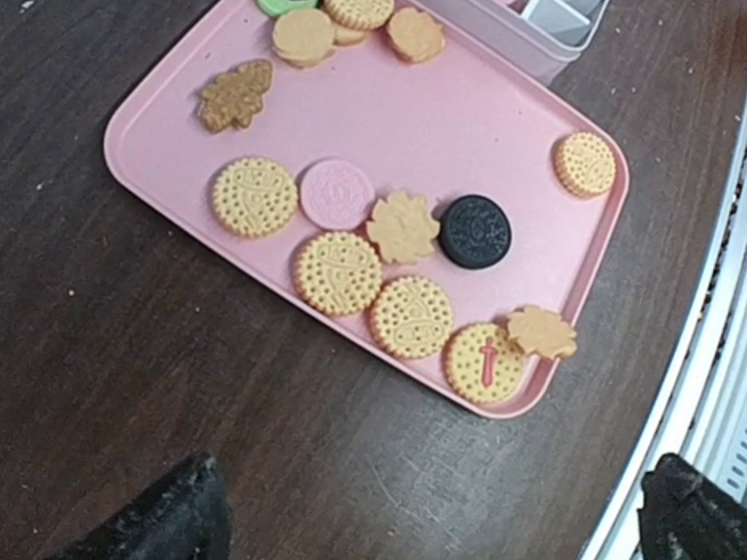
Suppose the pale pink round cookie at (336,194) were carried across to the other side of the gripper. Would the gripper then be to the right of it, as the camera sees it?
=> no
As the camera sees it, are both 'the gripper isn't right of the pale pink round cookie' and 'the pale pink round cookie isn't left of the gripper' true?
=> no
